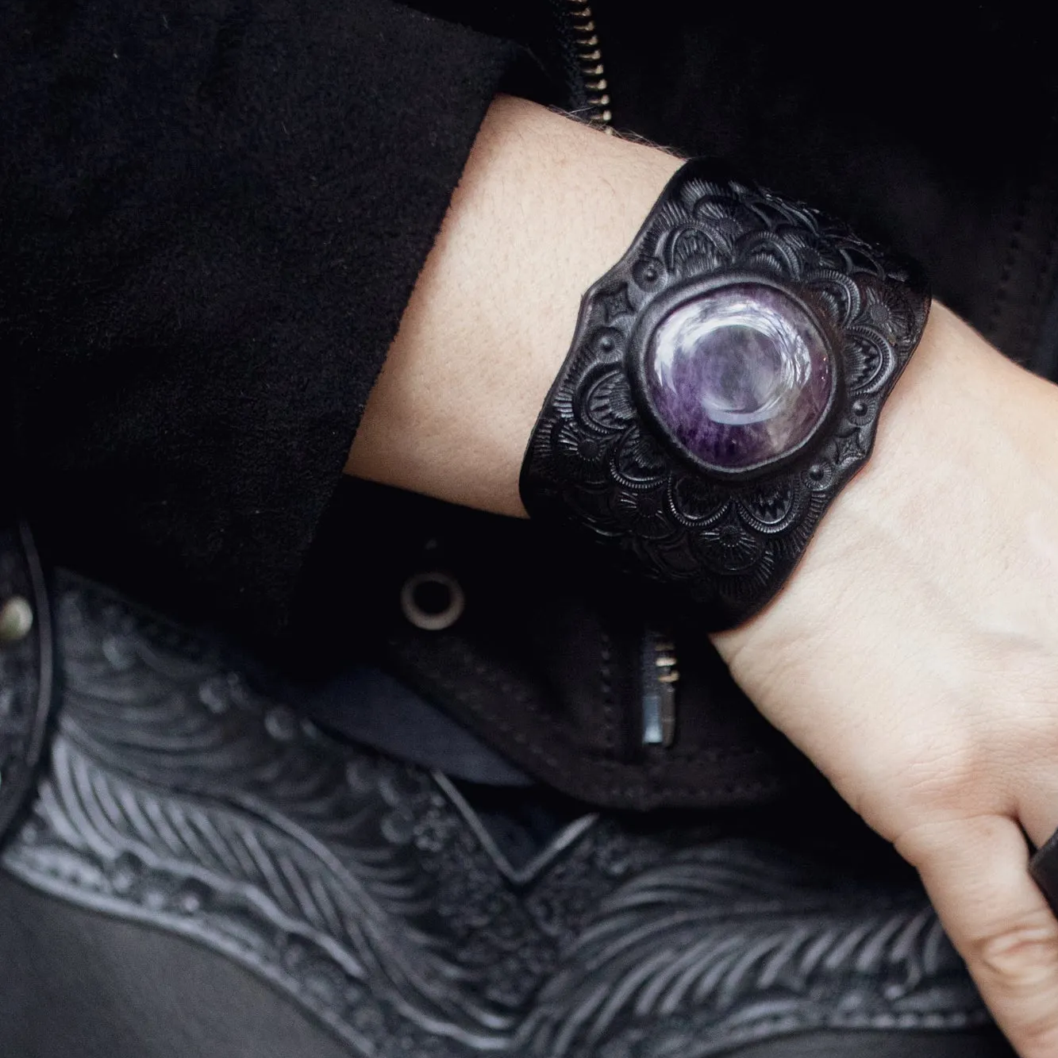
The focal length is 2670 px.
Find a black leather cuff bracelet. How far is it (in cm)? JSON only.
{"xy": [723, 391], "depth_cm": 41.4}
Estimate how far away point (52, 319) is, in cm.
40.9
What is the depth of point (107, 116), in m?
0.404
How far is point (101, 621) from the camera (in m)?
0.480
